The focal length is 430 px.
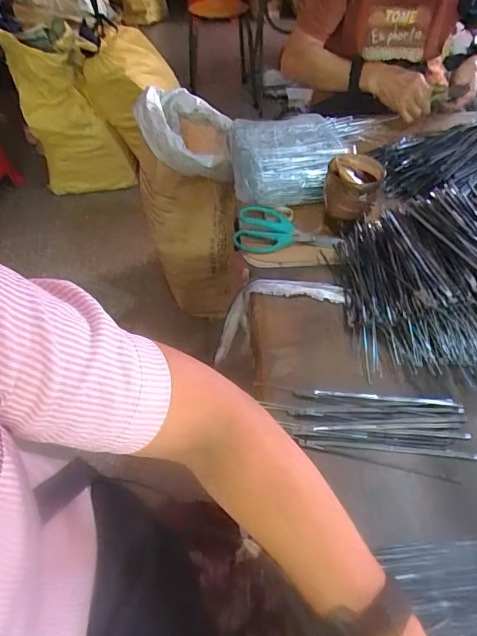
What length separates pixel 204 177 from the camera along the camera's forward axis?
3.324 feet

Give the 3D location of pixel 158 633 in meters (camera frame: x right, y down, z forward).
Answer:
(-0.069, 0.271, 0.371)

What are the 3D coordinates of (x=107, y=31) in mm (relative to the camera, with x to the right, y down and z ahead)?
(-416, -911, 1369)

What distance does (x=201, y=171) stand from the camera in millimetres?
1000

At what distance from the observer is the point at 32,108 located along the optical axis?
4.896 feet

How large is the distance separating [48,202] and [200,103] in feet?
3.152

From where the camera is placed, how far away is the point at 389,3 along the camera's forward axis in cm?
92.2

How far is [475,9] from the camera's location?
0.780 m

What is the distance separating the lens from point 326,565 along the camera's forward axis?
0.287 metres

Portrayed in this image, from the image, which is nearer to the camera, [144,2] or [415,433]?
[415,433]

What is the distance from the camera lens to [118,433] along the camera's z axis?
0.264m

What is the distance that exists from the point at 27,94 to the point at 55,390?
1.601 meters

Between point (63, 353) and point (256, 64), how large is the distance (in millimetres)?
2115

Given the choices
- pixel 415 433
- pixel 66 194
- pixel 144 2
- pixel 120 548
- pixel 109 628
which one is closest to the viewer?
pixel 109 628

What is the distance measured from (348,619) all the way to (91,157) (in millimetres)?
1620

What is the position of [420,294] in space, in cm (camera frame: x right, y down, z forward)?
(22.5, -2.9, 53.2)

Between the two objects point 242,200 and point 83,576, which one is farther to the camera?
point 242,200

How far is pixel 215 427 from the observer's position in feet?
0.982

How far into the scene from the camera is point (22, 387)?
0.724 ft

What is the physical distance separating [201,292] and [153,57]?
74.7 cm

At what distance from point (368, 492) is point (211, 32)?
2272 millimetres

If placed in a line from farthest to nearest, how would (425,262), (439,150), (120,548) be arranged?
(439,150)
(425,262)
(120,548)
